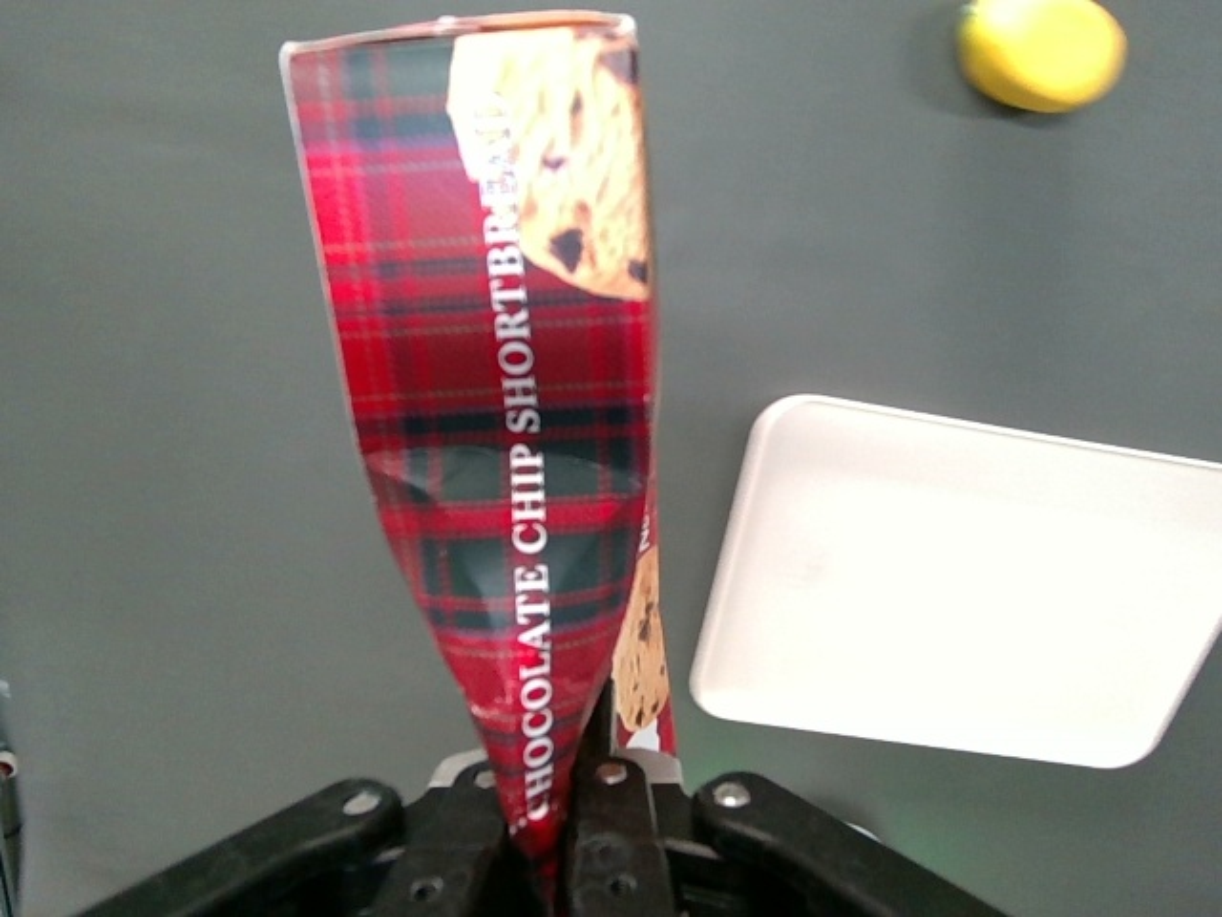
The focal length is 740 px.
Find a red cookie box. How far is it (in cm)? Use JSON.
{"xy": [501, 421], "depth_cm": 9.1}
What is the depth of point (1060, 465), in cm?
51.5
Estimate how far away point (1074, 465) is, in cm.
51.5
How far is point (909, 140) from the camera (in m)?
0.444
